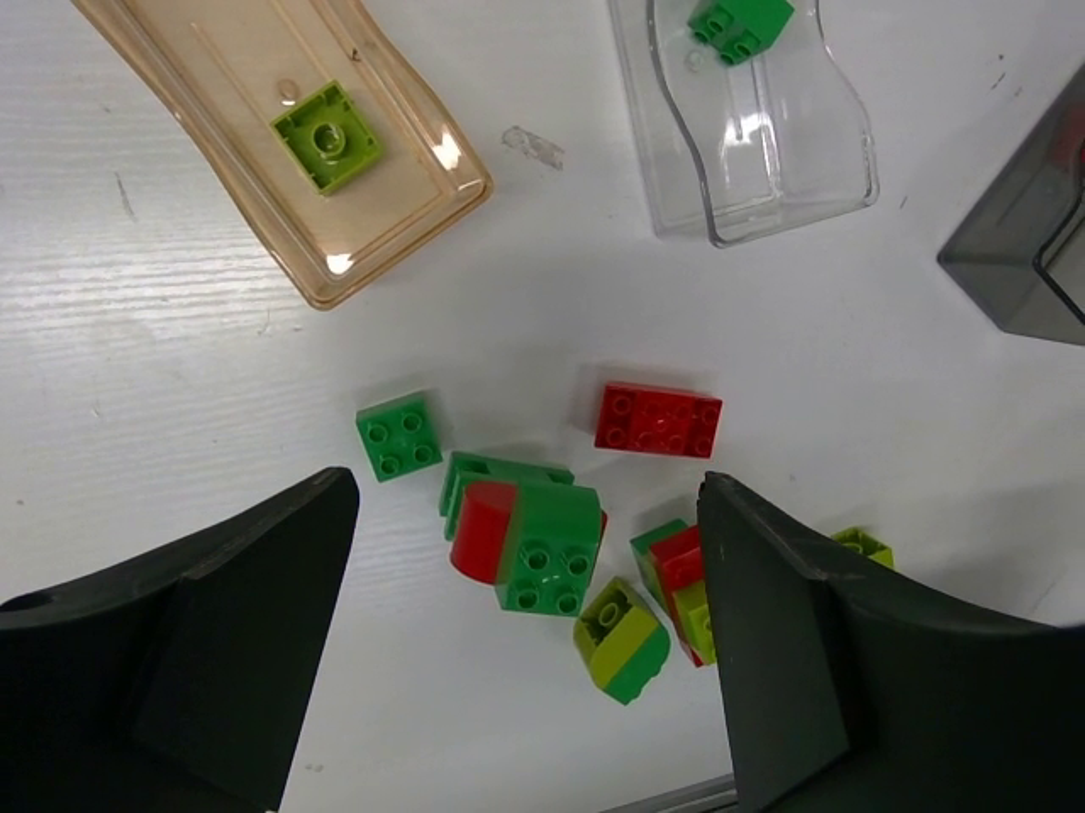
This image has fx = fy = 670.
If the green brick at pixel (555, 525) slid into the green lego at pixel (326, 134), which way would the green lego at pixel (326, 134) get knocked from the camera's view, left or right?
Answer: left
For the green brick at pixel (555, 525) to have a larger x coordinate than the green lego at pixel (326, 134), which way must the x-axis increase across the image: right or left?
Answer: right
